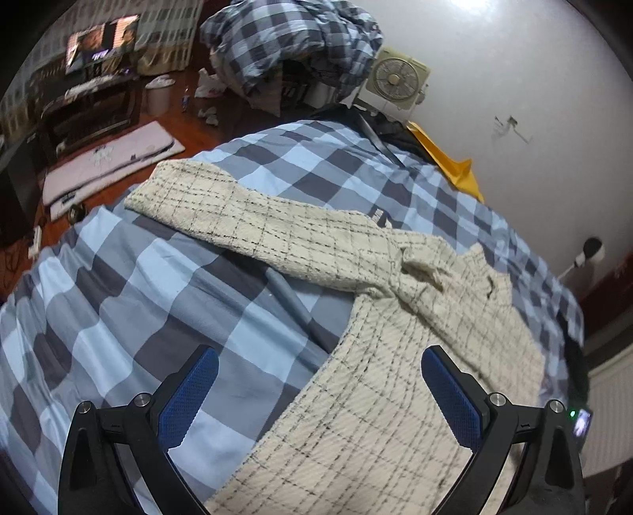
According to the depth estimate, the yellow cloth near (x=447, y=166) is 68.9 cm from the camera.
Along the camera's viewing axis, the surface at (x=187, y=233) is 30.0 cm out.
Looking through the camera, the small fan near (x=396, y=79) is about 119.4 cm away.
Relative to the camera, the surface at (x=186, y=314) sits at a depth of 24.3 cm.
